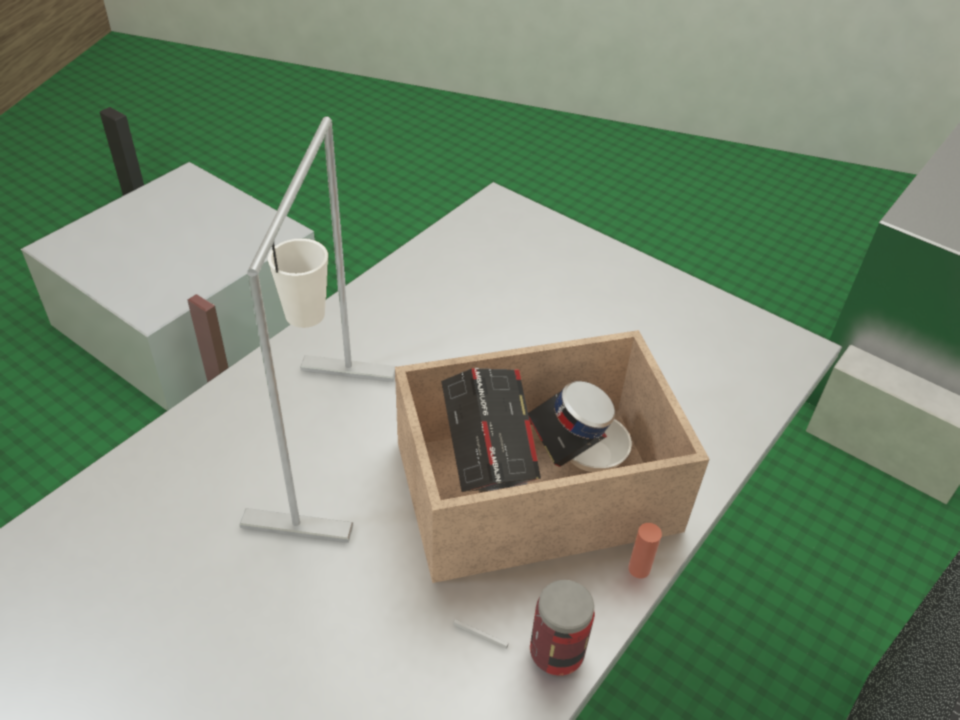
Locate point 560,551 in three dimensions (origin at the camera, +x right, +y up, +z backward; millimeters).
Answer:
(114, -272, -1292)

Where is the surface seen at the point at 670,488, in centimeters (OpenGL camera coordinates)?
(26.1, -17.6, -124.9)

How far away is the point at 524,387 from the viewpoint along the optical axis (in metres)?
1.407

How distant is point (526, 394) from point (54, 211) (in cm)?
247.1

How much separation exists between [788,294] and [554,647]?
7.329 ft

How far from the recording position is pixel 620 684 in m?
2.061

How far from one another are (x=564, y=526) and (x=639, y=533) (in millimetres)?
101

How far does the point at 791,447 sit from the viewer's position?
258.3 centimetres

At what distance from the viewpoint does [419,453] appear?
3.970ft

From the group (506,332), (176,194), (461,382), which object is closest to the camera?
(461,382)

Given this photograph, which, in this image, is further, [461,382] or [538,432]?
[538,432]

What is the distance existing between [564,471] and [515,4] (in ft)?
8.882

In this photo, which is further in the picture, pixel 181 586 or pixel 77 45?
pixel 77 45

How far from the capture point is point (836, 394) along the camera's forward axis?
2.485 m

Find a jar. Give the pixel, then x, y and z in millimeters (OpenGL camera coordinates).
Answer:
[562, 627], at (99, -321, -1093)

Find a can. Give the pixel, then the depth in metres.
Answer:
(584, 410), 1.300 metres

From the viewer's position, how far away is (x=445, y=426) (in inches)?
56.08

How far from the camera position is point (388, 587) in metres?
1.258

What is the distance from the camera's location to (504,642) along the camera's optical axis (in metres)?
1.198
